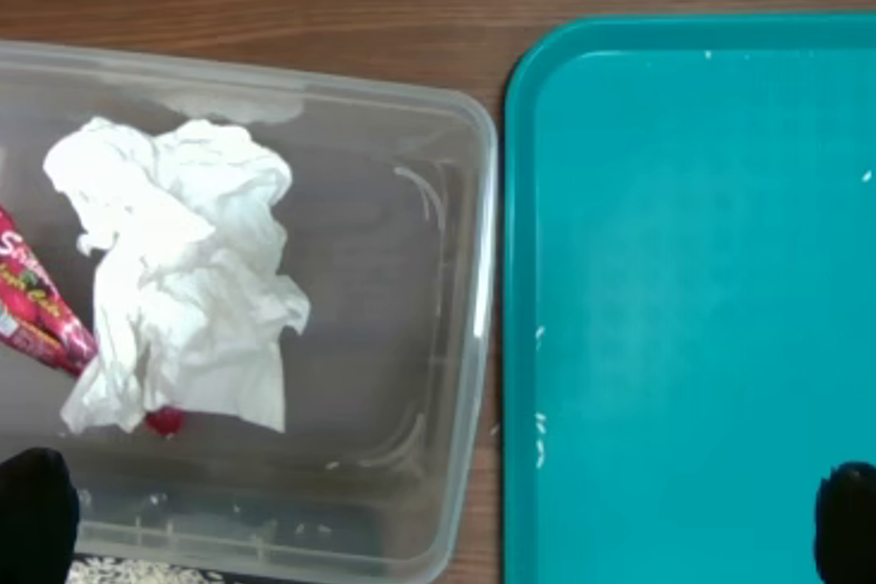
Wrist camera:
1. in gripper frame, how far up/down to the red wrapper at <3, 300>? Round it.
12 cm down
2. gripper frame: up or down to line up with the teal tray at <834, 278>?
down
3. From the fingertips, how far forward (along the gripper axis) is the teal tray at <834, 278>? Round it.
26 cm
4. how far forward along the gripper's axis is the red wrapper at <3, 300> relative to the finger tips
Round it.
23 cm
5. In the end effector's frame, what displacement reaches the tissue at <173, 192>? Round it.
12 cm to the left / 7 cm down / 25 cm forward
